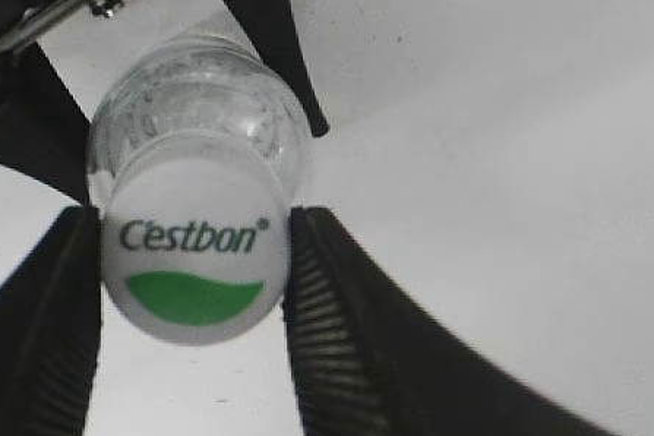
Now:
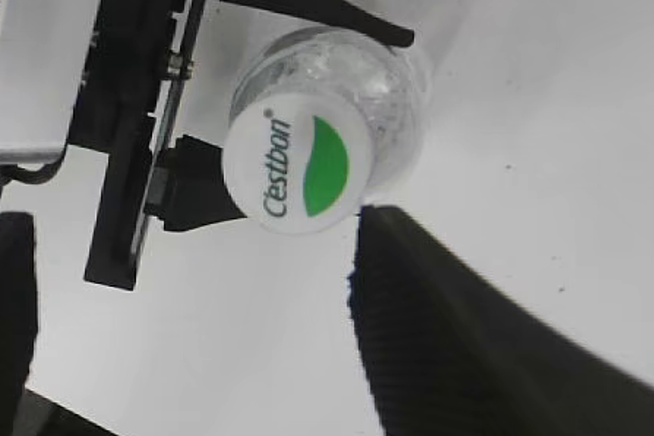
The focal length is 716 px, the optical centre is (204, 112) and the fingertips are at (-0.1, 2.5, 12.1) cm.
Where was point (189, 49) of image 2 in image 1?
out of view
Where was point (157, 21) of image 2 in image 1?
out of view
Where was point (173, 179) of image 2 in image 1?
[3, 95]
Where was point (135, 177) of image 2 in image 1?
out of view
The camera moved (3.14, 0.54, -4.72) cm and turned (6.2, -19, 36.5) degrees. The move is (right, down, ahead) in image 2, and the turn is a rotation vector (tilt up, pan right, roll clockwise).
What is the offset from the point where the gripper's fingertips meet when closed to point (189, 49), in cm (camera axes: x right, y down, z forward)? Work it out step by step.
In image 1: out of view, so can't triangulate
Estimated depth ≈ 22.5 cm
Right of the camera = (x - centre x) · depth / focal length = (189 - 204) · 22.5 / 716 = -0.5 cm
Down from the camera = (y - centre y) · depth / focal length = (49 - 112) · 22.5 / 716 = -2.0 cm
From the fingertips = (right, down, depth) - fingertips = (-0.5, -2.0, 22.5) - (-0.1, 2.5, 12.1) = (-0.4, -4.5, 10.4) cm
Between the fingers? no
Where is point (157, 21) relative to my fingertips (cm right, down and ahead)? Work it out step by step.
In image 1: out of view, so can't triangulate
Estimated depth ≈ 21.5 cm
Right of the camera = (x - centre x) · depth / focal length = (157 - 204) · 21.5 / 716 = -1.4 cm
Down from the camera = (y - centre y) · depth / focal length = (21 - 112) · 21.5 / 716 = -2.7 cm
From the fingertips = (right, down, depth) - fingertips = (-1.4, -2.7, 21.5) - (-0.1, 2.5, 12.1) = (-1.3, -5.2, 9.4) cm
Between the fingers? no
